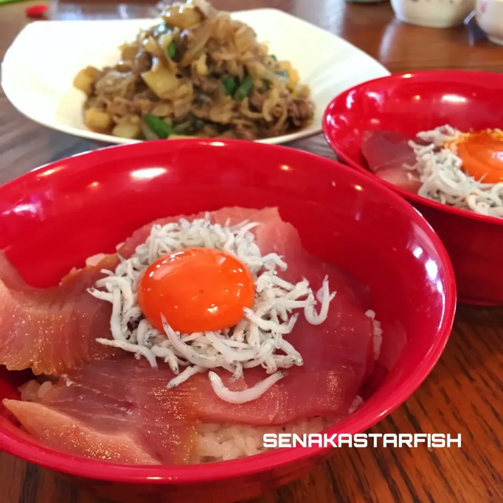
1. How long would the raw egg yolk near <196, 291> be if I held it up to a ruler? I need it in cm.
4.0 cm
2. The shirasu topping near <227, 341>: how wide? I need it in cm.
8.1 cm
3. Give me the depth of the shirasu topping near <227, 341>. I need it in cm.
24.4 cm
